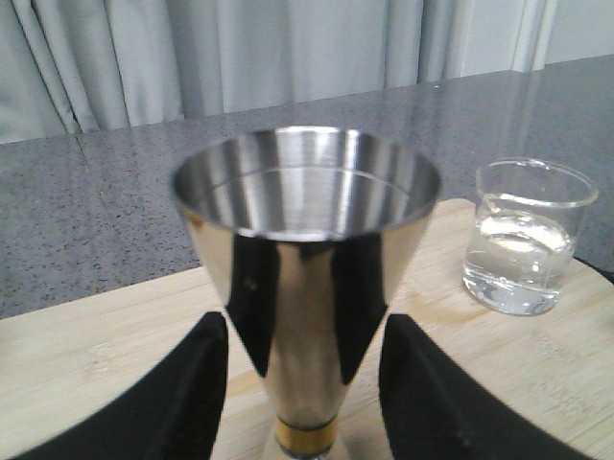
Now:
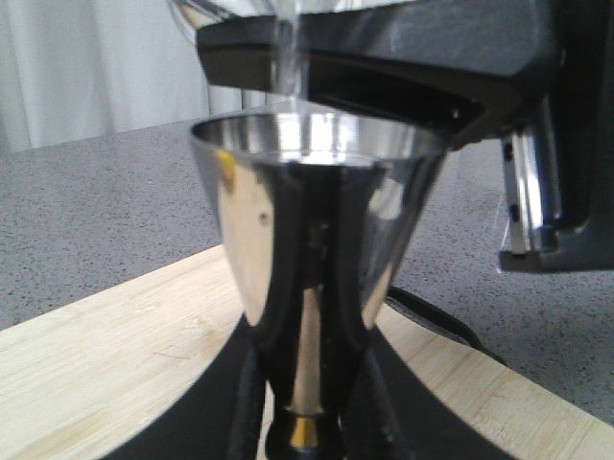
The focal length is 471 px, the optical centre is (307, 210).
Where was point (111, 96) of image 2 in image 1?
[294, 66]
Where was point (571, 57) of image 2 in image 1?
out of view
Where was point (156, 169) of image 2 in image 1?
hidden
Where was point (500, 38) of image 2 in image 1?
out of view
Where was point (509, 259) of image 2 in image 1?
moved
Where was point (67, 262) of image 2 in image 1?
hidden
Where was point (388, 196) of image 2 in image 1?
moved
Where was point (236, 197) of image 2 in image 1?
moved
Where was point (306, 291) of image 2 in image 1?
moved
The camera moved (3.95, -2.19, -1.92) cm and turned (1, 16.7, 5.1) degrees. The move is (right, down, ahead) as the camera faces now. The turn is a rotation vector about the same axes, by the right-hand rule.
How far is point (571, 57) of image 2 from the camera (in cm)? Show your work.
In image 1: out of view, so can't triangulate
Depth: about 10.6 cm
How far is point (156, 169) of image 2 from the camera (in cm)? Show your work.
In image 1: hidden, so can't triangulate
Depth: about 50.8 cm
